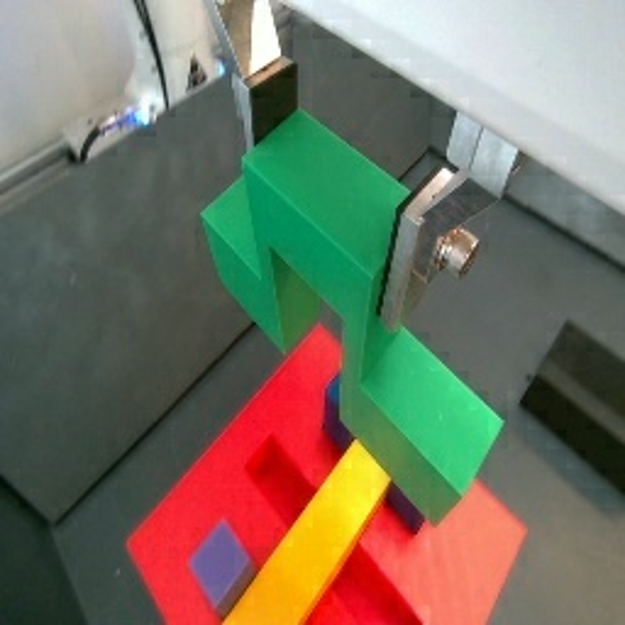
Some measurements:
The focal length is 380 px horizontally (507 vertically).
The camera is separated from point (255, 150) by 15 centimetres.
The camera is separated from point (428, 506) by 18 centimetres.
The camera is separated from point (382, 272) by 13 centimetres.
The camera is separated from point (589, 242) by 52 centimetres.
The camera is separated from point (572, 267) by 50 centimetres.
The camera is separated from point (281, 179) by 14 centimetres.
